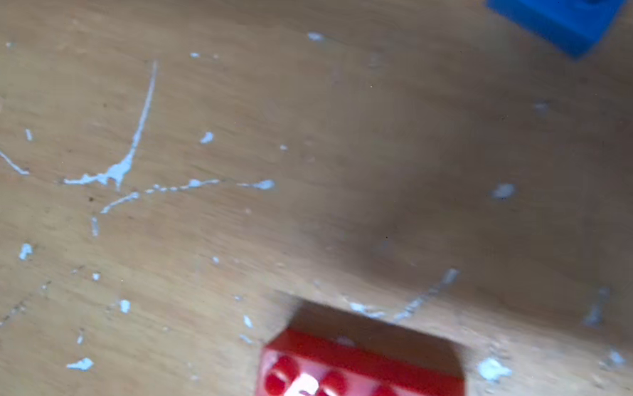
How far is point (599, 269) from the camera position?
5.24 inches

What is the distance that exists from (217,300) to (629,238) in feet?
0.43

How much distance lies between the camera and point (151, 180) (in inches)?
6.88

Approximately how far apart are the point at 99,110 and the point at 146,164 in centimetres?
2.5

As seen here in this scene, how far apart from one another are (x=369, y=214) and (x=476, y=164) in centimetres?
3.6

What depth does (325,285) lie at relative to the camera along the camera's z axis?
0.16 metres

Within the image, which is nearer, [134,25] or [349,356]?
[349,356]

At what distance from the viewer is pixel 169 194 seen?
0.17 m

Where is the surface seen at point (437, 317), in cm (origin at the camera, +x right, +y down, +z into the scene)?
(3.9, 3.6, 14.7)

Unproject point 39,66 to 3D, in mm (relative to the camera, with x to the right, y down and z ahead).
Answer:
(-98, -43, 186)

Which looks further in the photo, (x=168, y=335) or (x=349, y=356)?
(x=168, y=335)

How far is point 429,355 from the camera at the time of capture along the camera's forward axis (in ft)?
0.49

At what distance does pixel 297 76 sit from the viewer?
15.8 cm

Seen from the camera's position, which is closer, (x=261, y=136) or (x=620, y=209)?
(x=620, y=209)

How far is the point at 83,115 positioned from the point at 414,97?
117 mm

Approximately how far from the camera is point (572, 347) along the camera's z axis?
136 mm

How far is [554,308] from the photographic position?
0.14 meters

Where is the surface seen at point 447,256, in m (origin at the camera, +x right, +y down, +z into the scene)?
(0.041, 0.017, 0.146)

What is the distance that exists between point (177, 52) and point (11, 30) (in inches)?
2.64

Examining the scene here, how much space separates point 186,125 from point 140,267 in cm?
5.1

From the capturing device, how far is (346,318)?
0.16 m
